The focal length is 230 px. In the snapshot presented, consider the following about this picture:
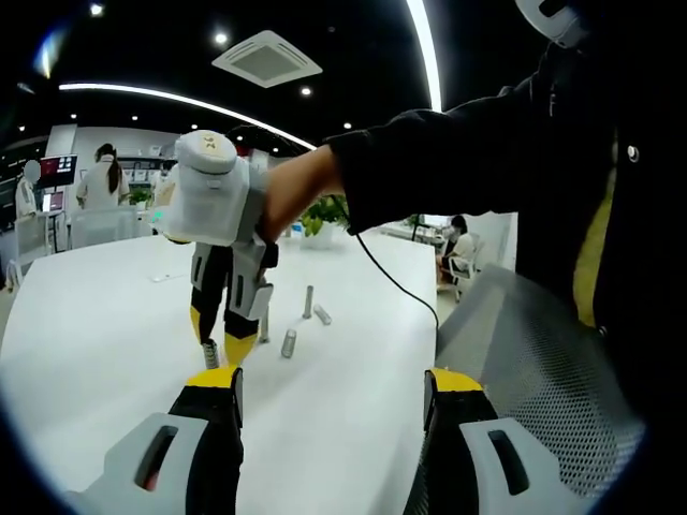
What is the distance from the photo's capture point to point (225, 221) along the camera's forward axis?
0.13 m

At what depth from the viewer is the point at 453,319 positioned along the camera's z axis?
0.39 meters

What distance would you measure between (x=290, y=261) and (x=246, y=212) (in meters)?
0.62

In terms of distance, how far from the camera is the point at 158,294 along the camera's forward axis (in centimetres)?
35.8

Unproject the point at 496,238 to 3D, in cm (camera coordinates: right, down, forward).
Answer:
(350.3, -61.7, 408.7)

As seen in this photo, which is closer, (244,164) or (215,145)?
(215,145)

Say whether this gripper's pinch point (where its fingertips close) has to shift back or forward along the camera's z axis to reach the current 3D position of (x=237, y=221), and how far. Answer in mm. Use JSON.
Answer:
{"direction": "forward", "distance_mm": 24}

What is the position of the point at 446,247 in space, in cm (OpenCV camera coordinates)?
(164.2, -29.3, 315.6)

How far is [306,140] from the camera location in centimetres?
535.1

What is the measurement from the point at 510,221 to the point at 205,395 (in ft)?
17.37

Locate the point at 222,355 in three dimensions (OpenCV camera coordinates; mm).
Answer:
(-151, 117, 253)

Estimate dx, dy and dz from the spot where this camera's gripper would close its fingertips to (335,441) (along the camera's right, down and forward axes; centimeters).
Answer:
(-0.6, 10.3, 4.8)

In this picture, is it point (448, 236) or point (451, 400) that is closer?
point (451, 400)

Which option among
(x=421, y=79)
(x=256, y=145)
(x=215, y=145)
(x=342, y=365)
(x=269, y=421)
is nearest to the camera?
(x=215, y=145)

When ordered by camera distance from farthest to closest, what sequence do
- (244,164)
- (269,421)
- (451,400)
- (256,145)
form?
(256,145) → (269,421) → (244,164) → (451,400)

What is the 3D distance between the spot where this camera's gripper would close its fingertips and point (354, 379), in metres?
0.17

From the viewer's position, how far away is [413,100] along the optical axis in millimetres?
2745

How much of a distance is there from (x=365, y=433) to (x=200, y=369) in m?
0.20

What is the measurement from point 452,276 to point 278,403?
3489 mm

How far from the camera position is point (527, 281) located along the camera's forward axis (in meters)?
0.24

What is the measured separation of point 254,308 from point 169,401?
15.2 cm

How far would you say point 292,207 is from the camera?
0.607 ft

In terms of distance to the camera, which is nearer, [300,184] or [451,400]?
[451,400]

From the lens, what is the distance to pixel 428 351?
0.33m

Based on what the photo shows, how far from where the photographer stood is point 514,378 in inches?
6.13

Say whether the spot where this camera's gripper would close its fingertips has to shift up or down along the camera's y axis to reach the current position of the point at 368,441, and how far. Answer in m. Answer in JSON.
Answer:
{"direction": "down", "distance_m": 0.107}

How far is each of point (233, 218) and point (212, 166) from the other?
39 millimetres
